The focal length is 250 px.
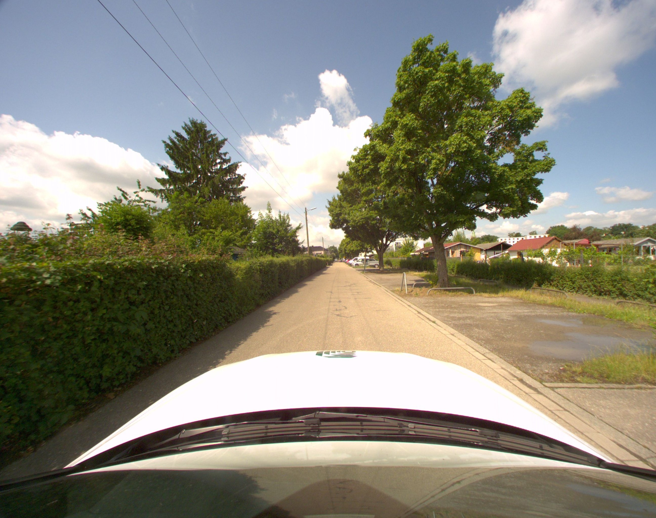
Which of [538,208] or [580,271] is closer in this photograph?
[580,271]

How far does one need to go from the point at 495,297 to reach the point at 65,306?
10861 millimetres

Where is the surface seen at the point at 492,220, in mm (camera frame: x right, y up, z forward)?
(5682, 1297, 8727)

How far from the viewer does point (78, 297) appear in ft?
8.29

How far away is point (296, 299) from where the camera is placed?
360 inches

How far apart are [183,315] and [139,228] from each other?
7575mm

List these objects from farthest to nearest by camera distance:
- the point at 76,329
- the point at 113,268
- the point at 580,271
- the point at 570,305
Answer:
1. the point at 580,271
2. the point at 570,305
3. the point at 113,268
4. the point at 76,329

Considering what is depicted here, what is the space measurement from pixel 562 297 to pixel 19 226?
18761mm

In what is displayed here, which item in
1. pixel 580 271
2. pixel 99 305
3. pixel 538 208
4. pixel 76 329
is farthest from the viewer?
pixel 538 208

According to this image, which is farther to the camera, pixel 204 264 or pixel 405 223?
pixel 405 223

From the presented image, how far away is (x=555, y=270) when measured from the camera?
10.7 m

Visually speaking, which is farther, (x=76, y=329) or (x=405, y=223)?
(x=405, y=223)

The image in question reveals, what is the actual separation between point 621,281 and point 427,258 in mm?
18895

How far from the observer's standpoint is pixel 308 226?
29.2 metres

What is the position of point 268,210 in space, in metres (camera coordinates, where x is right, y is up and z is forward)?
(-5.99, 4.34, 22.94)

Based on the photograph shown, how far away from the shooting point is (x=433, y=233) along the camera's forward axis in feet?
31.9

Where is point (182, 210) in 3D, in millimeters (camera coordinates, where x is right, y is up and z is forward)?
(-14115, 4397, 23125)

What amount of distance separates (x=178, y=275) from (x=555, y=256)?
28.0m

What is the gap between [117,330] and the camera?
9.67 ft

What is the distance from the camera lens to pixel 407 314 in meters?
6.56

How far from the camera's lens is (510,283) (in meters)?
12.9

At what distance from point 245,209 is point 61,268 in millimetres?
21584

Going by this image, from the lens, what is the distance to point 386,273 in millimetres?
23399
